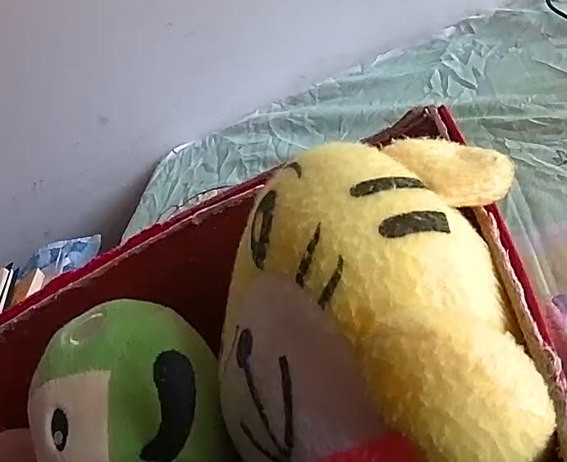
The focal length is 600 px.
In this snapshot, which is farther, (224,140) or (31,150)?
(31,150)

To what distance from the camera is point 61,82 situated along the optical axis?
2.085 ft

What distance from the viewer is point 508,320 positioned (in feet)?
0.414

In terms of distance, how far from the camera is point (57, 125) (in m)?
0.670

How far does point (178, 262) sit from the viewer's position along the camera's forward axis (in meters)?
0.245

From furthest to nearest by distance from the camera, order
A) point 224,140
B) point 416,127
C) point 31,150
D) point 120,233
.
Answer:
point 120,233
point 31,150
point 224,140
point 416,127

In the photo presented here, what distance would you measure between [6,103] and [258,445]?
62.3 cm

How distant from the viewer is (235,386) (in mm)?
168

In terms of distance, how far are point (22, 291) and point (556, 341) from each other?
0.558 m

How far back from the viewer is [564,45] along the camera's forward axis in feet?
1.441

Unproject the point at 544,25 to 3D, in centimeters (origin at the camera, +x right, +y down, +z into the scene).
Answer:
(22.5, -18.1, 47.5)

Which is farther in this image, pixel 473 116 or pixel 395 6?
pixel 395 6

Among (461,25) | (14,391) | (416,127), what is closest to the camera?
(416,127)

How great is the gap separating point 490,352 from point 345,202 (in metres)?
0.048

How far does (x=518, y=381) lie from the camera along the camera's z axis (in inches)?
4.14

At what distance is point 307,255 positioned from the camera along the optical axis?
5.48 inches

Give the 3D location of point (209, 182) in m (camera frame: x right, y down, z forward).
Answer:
(-0.068, -0.046, 0.571)

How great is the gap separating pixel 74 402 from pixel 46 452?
0.023 m

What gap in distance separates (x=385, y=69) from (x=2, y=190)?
1.629ft

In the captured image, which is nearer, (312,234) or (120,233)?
(312,234)

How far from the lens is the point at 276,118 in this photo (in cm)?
59.2

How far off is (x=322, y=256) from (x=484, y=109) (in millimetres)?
339

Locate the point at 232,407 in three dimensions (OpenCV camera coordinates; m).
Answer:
(-0.014, 0.051, 0.172)
